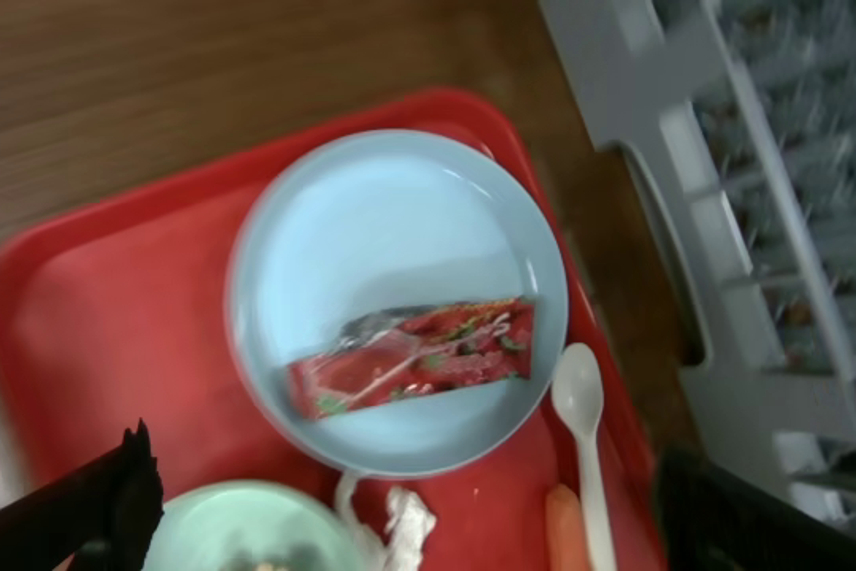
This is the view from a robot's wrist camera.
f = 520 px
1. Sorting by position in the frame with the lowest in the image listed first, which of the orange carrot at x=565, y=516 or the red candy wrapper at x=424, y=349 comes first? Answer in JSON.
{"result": "the orange carrot"}
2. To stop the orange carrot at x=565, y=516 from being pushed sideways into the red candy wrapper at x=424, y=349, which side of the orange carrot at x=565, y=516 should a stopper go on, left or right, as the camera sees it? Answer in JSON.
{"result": "left"}
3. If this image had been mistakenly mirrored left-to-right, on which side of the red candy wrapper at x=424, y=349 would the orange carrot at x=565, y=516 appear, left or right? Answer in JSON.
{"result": "left"}
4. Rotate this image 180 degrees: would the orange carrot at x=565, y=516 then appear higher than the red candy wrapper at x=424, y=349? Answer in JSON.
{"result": "yes"}
